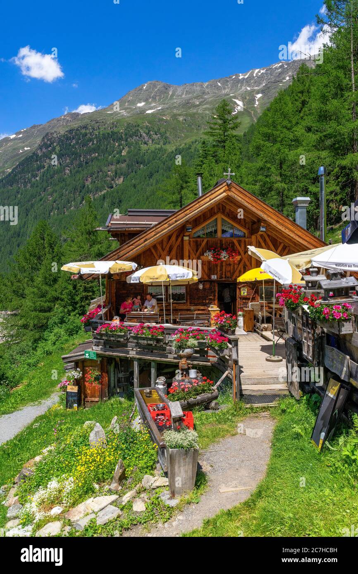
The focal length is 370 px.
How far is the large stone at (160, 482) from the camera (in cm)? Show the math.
Edge pixels: (151, 486), (168, 483)
Physical size ~ 36.1 cm
Size in the image = sqrt((168 - 151)**2 + (486 - 483)**2) = 17 px
Depth = focal length * physical size / size in the image = 370 * 36.1 / 17 = 785.7 cm
